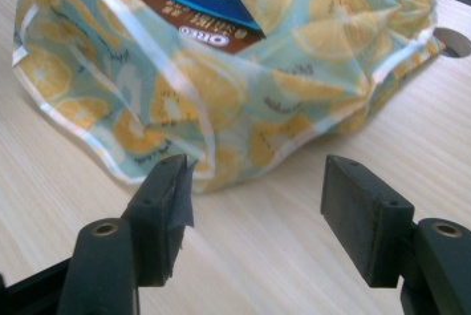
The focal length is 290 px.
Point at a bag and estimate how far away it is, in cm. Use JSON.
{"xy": [234, 96], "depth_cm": 17.3}
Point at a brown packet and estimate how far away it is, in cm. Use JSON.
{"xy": [212, 32], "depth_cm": 22.1}
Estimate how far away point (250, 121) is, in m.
0.182
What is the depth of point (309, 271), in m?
0.180
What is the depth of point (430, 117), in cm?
24.4
